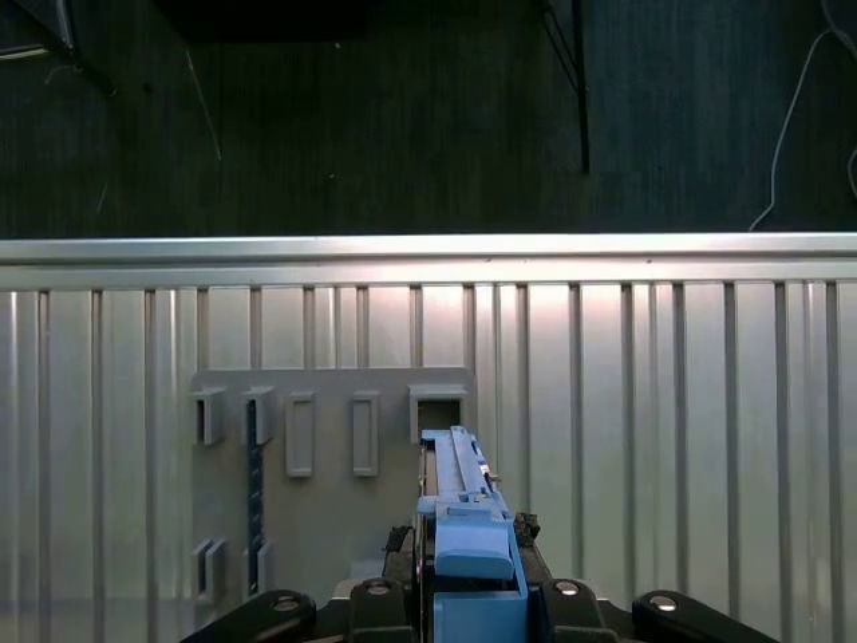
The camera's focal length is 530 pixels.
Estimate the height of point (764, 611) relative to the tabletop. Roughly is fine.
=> 0 mm
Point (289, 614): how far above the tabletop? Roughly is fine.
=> 295 mm
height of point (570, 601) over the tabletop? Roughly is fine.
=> 289 mm
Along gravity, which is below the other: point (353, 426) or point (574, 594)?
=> Point (353, 426)
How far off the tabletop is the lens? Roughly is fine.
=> 394 mm
